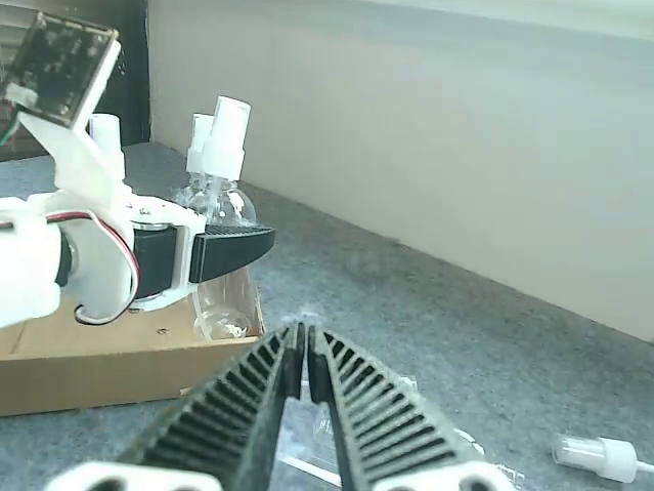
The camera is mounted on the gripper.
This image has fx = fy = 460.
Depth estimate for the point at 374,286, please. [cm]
43.1 centimetres
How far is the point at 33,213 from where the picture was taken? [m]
0.183 metres
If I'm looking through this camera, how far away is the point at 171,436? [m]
0.084 metres
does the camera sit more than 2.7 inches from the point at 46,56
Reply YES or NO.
YES
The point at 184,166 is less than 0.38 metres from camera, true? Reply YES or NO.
NO
